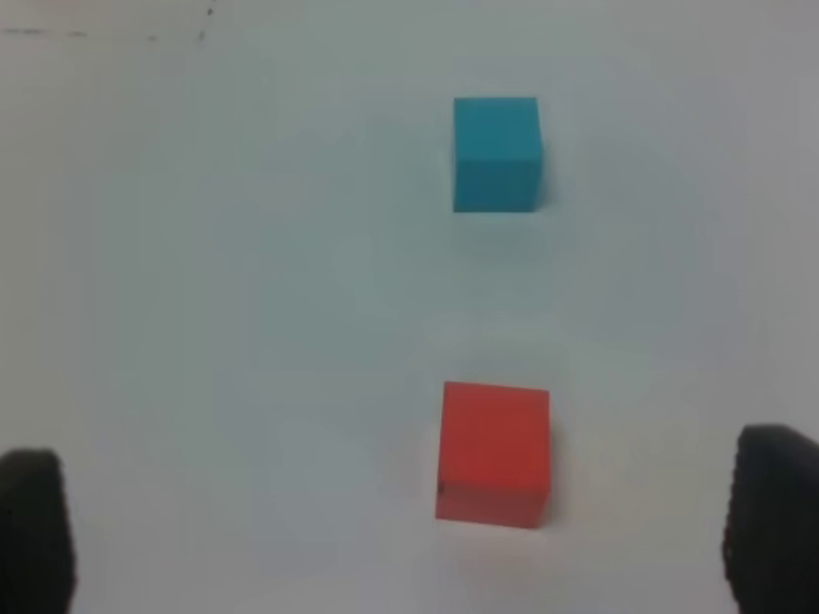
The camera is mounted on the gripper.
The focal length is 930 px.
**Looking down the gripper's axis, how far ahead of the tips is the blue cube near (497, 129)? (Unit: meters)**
0.321 metres ahead.

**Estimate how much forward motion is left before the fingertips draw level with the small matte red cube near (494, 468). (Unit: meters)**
0.174 metres.

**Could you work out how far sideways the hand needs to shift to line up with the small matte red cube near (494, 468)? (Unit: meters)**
Probably 0.050 metres to the right.

